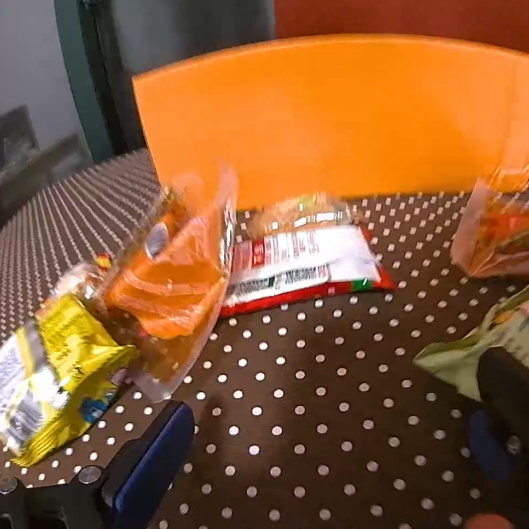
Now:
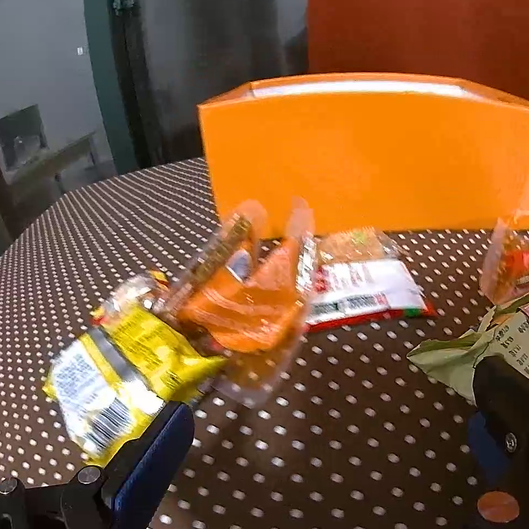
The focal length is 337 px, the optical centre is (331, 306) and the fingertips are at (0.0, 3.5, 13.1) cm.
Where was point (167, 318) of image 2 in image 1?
[98, 305]
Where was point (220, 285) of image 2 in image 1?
[137, 265]
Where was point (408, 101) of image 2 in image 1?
[365, 53]
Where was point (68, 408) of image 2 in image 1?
out of view
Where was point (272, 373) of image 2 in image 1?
[190, 362]
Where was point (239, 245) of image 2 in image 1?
[160, 219]
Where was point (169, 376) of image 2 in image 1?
[74, 367]
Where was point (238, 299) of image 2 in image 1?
[151, 278]
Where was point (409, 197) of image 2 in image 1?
[373, 160]
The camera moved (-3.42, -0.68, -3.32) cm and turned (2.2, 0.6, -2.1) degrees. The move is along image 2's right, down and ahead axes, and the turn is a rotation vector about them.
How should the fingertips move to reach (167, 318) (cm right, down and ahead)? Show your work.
Same point in image 1: (98, 305)
Lens distortion: too large to triangulate
Estimated depth ~ 19.1 cm
Right of the camera ~ -10.2 cm
Down from the camera ~ 0.8 cm
From the fingertips = (right, down, depth) - fingertips = (-10.2, 0.8, 19.1) - (0.0, 3.5, 13.1) = (-10.2, -2.7, 6.0) cm
Between the fingers? no
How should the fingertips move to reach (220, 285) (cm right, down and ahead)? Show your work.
Same point in image 1: (137, 265)
Lens distortion: too large to triangulate
Estimated depth ~ 17.3 cm
Right of the camera ~ -5.9 cm
Down from the camera ~ -1.1 cm
From the fingertips = (right, down, depth) - fingertips = (-5.9, -1.1, 17.3) - (0.0, 3.5, 13.1) = (-5.9, -4.6, 4.2) cm
Between the fingers? no
